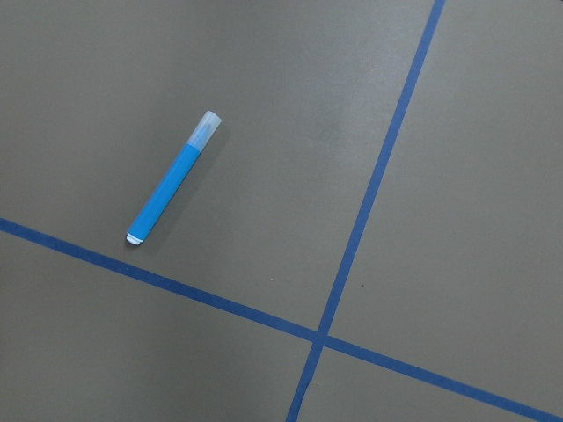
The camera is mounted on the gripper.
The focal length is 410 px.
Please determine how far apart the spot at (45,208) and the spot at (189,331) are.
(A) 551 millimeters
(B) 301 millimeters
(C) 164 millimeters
(C)

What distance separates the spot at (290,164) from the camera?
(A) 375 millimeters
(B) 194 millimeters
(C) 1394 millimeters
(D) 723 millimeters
(A)

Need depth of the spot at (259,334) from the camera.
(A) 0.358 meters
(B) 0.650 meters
(A)

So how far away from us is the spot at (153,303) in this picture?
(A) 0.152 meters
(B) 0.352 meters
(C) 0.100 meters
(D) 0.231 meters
(B)

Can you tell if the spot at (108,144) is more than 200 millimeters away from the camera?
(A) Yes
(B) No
(A)

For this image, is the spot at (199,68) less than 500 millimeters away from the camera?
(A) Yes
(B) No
(A)

